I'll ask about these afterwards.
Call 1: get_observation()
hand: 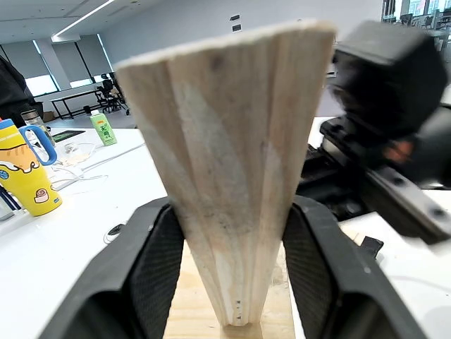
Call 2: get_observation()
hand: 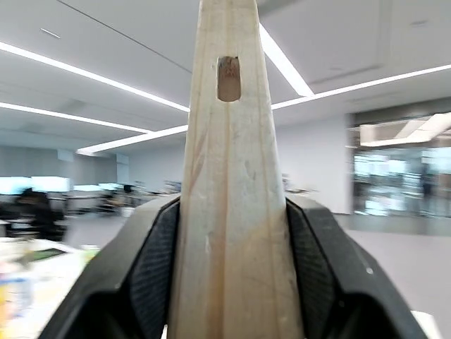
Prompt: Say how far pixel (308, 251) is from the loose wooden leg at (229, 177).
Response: 40 mm.

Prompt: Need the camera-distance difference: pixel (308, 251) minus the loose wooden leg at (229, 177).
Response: -24 mm.

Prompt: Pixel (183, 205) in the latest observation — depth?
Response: 84 mm.

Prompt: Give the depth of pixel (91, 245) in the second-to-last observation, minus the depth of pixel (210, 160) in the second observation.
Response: 211 mm.

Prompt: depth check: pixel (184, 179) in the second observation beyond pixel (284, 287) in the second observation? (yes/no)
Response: Yes.

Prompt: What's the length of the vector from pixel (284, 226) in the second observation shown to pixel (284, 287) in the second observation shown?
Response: 20 mm.

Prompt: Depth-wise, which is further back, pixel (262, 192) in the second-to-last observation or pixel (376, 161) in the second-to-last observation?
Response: Pixel (376, 161) in the second-to-last observation.

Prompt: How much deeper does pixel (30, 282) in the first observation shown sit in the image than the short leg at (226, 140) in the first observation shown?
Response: 206 mm.

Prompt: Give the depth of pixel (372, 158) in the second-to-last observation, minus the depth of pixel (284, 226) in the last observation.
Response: 48 mm.

